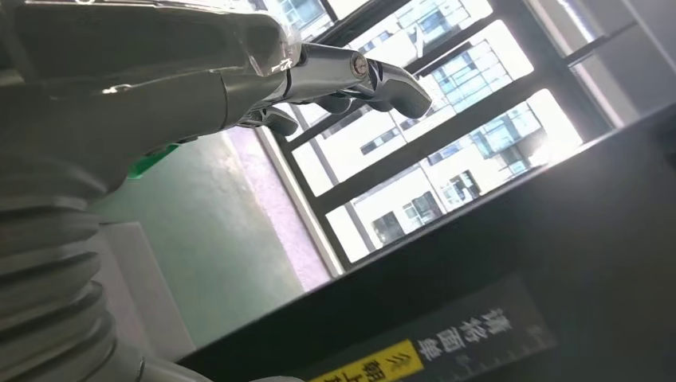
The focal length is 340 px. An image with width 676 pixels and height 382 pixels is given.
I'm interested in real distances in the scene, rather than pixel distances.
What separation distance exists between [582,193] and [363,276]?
0.156 meters

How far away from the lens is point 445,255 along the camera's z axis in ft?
0.788

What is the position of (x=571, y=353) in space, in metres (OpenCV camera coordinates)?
(0.147, 0.101, 0.215)

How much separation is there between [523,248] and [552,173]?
0.052m

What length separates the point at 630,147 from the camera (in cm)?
20.5

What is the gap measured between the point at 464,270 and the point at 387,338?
0.076 meters

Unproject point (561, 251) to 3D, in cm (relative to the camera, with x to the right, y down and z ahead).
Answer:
(14.1, 3.6, 21.7)

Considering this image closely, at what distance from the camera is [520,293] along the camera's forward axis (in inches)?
8.83

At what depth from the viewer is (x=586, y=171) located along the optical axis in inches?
8.40

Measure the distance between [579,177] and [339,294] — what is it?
0.600ft

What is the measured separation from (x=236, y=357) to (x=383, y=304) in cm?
14.2

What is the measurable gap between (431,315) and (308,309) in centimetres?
9.6

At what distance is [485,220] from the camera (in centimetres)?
23.2

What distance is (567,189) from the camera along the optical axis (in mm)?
217

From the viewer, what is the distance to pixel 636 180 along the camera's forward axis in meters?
0.205

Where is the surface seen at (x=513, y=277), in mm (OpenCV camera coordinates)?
(115, 55, 226)

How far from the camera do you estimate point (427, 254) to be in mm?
244

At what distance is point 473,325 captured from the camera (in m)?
0.234
